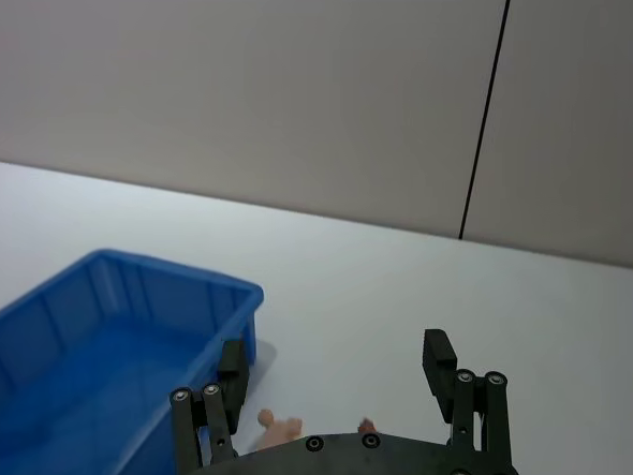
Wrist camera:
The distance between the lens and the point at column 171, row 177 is 0.688m.
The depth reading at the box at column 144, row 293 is 0.401m.
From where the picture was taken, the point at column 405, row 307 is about 0.445m away.
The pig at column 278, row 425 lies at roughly 0.278m from the camera.
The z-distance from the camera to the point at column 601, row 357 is 0.382m.
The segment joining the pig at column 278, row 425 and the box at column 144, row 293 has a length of 0.198m.
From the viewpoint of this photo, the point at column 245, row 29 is 0.534m away.
